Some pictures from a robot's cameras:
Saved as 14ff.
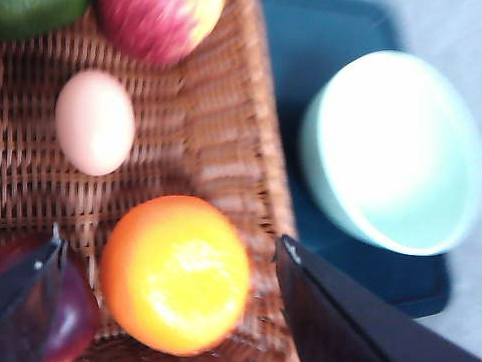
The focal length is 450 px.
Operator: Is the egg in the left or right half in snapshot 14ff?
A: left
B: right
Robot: A
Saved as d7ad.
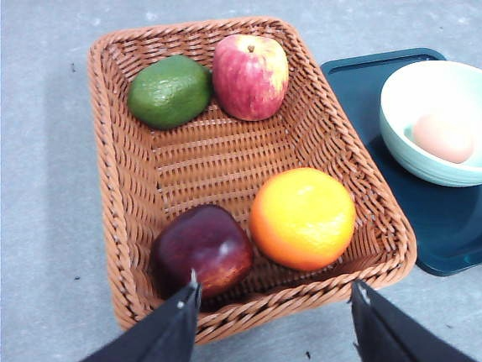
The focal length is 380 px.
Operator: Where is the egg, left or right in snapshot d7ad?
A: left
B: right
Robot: B
